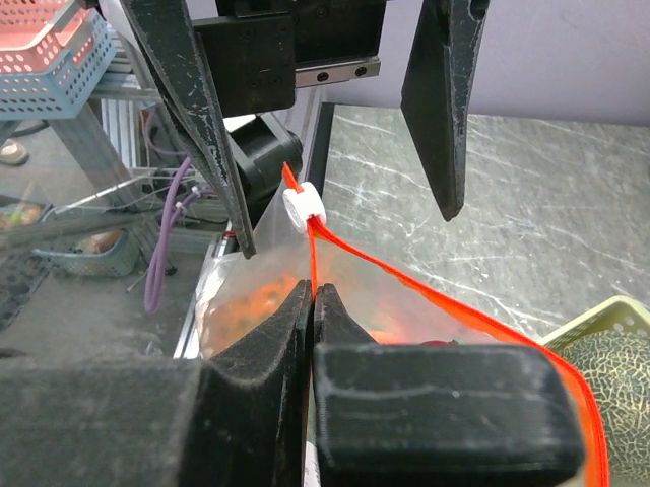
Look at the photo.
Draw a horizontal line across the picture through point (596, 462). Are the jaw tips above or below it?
Above.
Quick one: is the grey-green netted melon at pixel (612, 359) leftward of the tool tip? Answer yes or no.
No.
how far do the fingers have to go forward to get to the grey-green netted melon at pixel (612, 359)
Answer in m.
0.045
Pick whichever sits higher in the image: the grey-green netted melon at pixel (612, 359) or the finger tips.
The finger tips.
